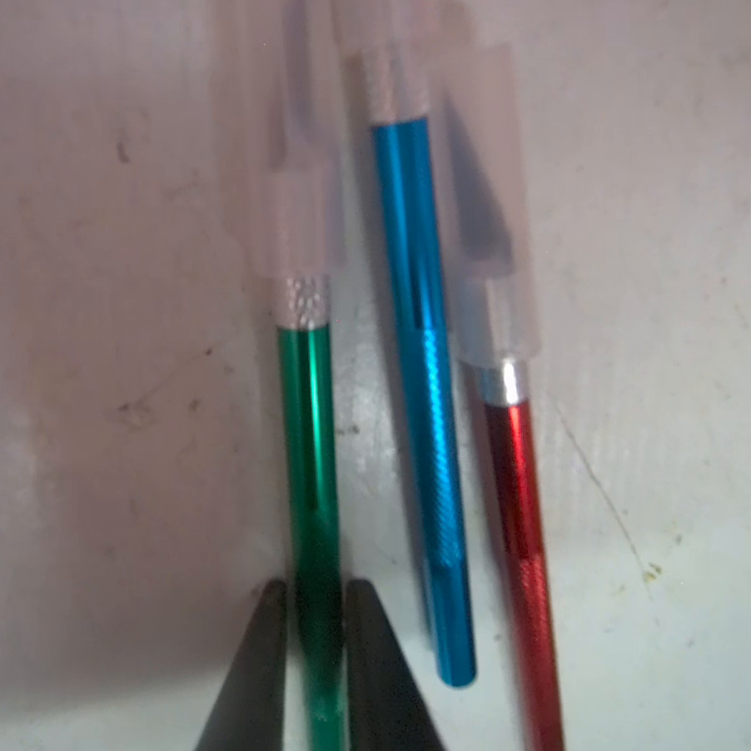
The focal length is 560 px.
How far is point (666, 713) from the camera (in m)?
0.12
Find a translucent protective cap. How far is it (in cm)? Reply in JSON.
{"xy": [475, 134], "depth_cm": 7.8}
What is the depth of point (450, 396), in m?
0.09
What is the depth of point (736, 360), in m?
0.10
